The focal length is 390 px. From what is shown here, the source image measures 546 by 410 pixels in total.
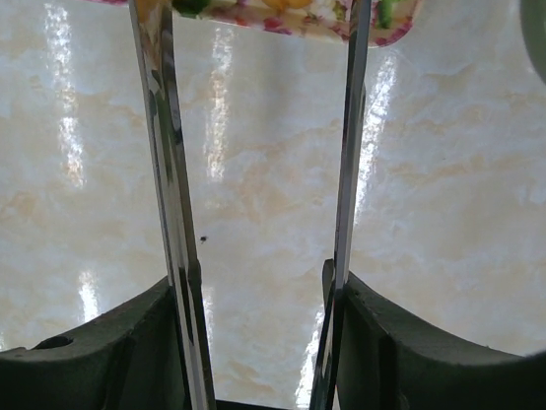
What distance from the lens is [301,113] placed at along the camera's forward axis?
0.236 meters

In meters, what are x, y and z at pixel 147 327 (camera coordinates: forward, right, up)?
(0.083, -0.027, -0.027)

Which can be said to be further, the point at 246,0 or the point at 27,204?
the point at 27,204

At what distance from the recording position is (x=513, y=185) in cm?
24.9

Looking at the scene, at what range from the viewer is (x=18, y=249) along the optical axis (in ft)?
0.946

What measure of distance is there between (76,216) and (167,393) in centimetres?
21.6

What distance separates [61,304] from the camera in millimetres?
310

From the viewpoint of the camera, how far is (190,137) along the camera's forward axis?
0.245 m

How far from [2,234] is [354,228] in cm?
25.8

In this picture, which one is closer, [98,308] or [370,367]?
[370,367]

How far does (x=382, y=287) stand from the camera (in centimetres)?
28.9

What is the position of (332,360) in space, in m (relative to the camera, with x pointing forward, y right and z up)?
(0.122, 0.019, -0.050)

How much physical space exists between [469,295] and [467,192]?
0.283 feet

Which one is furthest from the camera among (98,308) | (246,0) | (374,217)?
(98,308)

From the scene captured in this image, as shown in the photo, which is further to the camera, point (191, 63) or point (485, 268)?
point (485, 268)

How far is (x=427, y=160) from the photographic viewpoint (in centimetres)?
24.5

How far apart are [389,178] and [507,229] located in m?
0.092

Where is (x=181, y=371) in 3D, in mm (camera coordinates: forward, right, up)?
(110, -26, -48)

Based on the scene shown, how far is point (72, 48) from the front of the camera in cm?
22.5

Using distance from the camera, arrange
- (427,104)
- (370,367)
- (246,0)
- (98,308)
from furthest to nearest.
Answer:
(98,308) > (427,104) > (246,0) > (370,367)

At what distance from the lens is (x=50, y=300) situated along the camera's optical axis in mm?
309

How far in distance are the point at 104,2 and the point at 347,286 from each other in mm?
188

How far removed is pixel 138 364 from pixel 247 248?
20.6 centimetres
